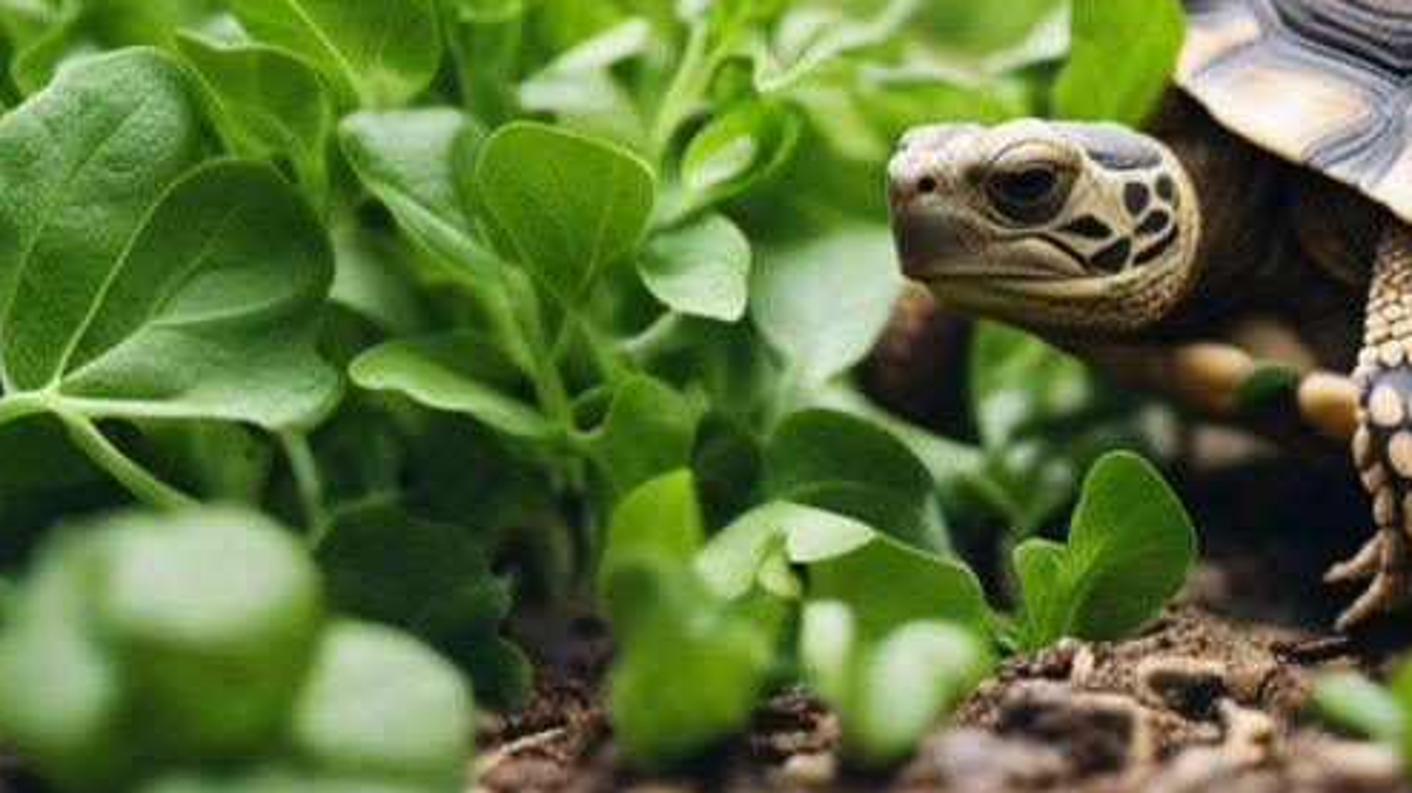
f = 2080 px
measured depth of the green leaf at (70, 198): 284 mm
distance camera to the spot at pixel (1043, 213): 325 mm
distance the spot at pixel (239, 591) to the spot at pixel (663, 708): 59 mm
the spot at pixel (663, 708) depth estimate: 249 mm
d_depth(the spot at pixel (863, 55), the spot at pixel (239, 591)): 149 mm
